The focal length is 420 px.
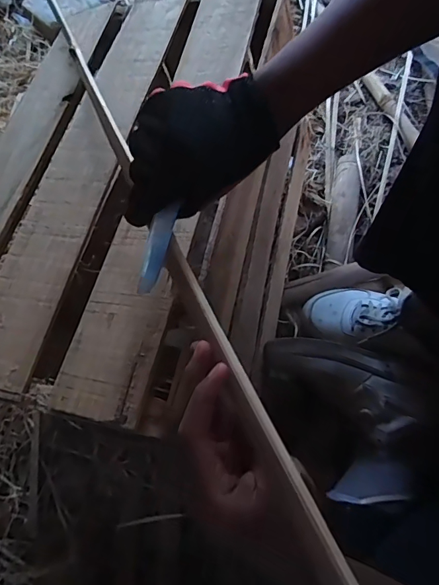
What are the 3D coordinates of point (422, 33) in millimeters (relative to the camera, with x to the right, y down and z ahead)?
(161, -206, 305)

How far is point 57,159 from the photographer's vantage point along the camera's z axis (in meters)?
0.509

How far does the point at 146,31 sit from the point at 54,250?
35.2cm

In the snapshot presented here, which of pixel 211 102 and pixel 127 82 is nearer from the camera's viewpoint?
pixel 211 102

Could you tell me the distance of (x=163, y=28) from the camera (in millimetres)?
556

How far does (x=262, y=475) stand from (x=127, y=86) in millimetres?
478

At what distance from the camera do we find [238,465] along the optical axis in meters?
0.299

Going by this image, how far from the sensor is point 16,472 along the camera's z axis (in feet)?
2.467

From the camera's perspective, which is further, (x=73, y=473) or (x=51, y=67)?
(x=73, y=473)

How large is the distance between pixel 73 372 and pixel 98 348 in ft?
0.096

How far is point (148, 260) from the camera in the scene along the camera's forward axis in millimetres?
325

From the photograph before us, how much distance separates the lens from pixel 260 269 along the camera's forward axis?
0.566m

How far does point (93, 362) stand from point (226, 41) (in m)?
0.419

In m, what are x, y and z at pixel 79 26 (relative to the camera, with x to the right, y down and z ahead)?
(-0.217, -0.411, 0.609)

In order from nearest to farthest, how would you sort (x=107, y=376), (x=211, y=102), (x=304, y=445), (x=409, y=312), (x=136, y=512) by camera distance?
(x=211, y=102) → (x=107, y=376) → (x=409, y=312) → (x=304, y=445) → (x=136, y=512)

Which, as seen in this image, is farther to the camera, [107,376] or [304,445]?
[304,445]

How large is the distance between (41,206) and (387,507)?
0.556 metres

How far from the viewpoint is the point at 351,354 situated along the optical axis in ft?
1.956

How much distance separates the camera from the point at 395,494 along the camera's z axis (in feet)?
1.842

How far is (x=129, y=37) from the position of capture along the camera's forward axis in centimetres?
56.4

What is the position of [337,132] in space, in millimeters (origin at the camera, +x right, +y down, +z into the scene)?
(277, -375, 934)

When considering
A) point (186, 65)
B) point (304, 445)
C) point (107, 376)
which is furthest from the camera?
point (304, 445)

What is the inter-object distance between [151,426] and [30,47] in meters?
1.141
